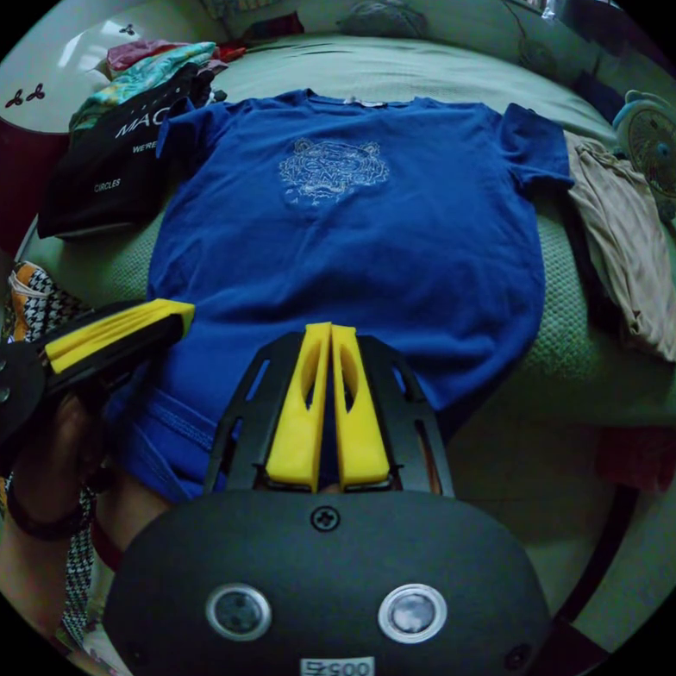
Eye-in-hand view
The spot at pixel (x=400, y=190) lies at roughly 9.8 inches from the camera.
The scene depth at the spot at pixel (x=429, y=222) is 9.0 inches.
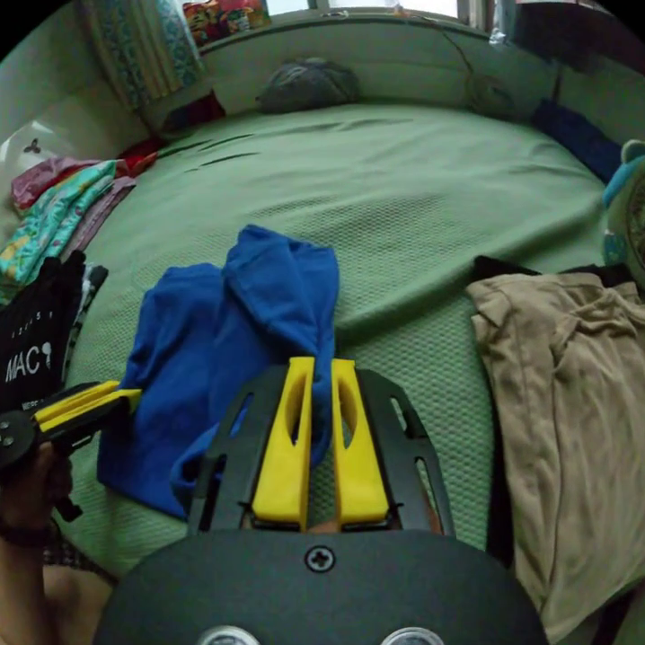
The spot at pixel (x=424, y=186) lies at roughly 16.7 inches from the camera.
The scene depth at the spot at pixel (x=477, y=226) is 13.9 inches.
